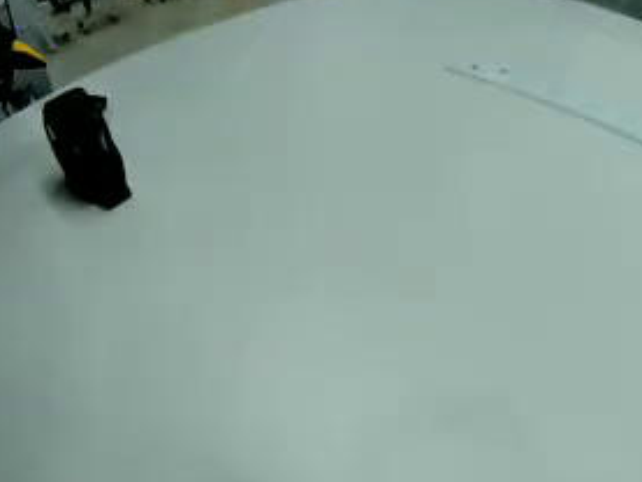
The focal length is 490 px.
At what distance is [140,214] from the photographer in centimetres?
35.3

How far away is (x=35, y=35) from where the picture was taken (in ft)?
3.172

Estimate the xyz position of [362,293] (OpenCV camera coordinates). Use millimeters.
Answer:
(24, 30, 279)

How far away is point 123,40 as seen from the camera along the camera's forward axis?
312.4cm

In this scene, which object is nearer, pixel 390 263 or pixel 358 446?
pixel 358 446

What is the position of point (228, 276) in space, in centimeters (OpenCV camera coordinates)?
(-5.7, 2.2, 29.7)

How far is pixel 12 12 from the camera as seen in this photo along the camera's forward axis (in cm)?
89.8

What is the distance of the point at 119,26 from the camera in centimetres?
343.9

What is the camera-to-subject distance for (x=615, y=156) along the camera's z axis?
36.6 cm

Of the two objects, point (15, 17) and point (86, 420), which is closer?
point (86, 420)

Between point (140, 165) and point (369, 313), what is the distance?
253mm

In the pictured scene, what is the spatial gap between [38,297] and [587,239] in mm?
378

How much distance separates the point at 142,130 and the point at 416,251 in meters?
0.301

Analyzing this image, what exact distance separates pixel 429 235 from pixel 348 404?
0.130 meters

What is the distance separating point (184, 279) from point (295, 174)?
0.121 m

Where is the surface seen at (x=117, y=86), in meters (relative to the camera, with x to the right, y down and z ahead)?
(-0.259, -0.194, 0.560)

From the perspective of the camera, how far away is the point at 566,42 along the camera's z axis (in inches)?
22.57

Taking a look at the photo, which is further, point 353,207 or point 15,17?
point 15,17

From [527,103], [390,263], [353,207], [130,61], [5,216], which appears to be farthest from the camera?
[130,61]

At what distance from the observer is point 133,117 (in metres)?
0.481

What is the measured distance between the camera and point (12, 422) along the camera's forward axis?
0.228 metres

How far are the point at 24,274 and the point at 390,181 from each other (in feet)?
0.928

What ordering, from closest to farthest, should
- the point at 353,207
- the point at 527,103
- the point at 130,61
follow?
the point at 353,207 < the point at 527,103 < the point at 130,61
